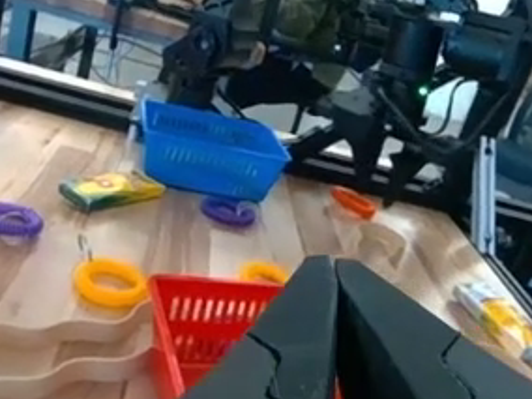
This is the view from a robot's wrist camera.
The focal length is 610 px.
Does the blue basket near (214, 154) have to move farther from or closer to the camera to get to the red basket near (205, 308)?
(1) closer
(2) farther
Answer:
(1) closer
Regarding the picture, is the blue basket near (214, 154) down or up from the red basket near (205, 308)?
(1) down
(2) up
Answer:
(2) up
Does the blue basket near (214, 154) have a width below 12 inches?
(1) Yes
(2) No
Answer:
(1) Yes
